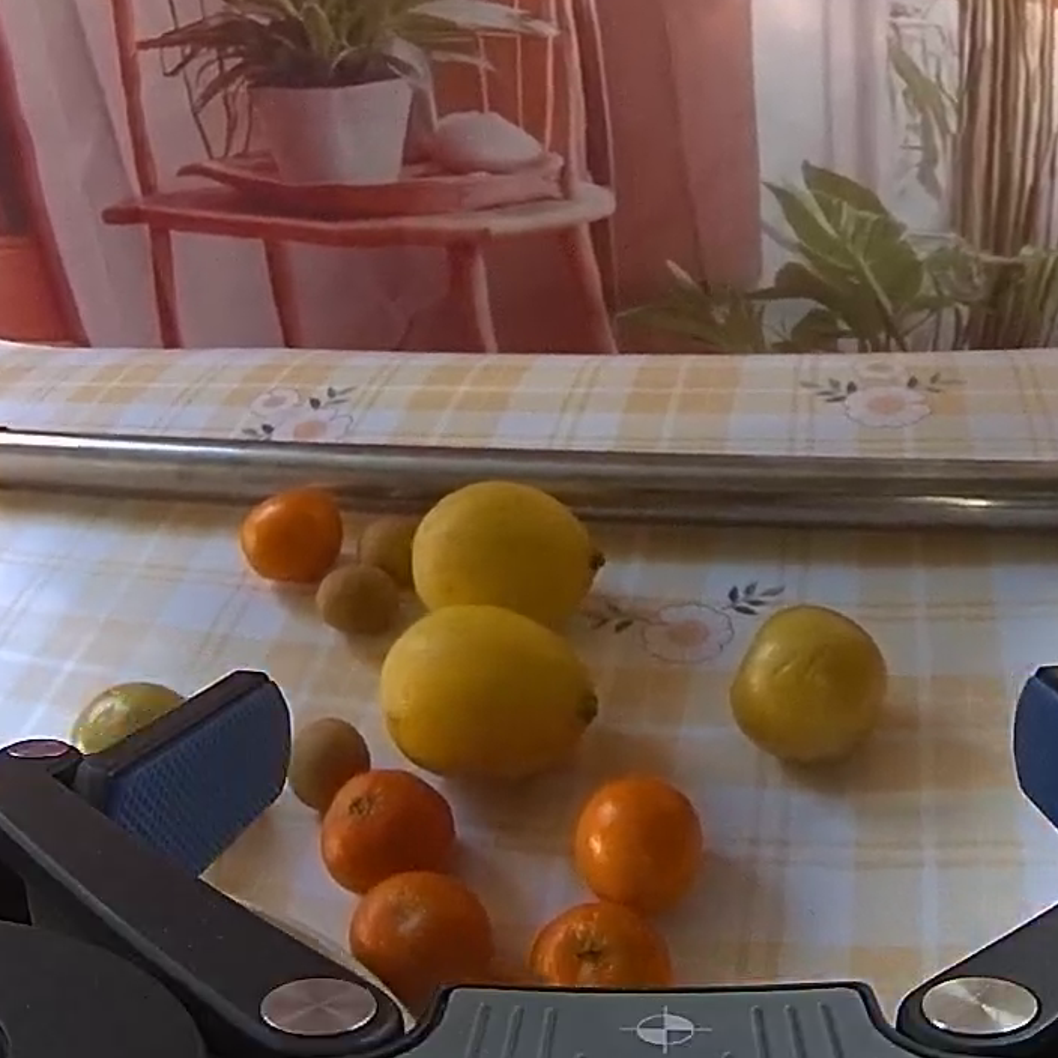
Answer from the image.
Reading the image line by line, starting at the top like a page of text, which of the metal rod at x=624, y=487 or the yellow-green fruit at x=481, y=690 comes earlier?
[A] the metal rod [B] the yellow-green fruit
A

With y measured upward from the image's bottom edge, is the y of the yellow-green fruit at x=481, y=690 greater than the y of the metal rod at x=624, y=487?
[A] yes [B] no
B

